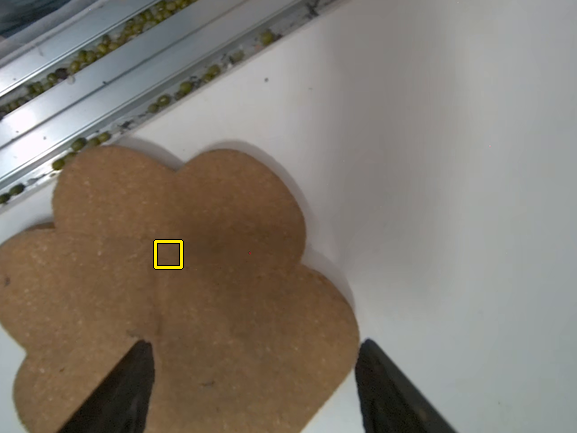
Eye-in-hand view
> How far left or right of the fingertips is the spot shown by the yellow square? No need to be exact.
Left 0.03 m
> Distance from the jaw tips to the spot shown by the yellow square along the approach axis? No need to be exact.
0.02 m
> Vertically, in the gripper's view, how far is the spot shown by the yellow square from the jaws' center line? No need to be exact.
Up 0.02 m
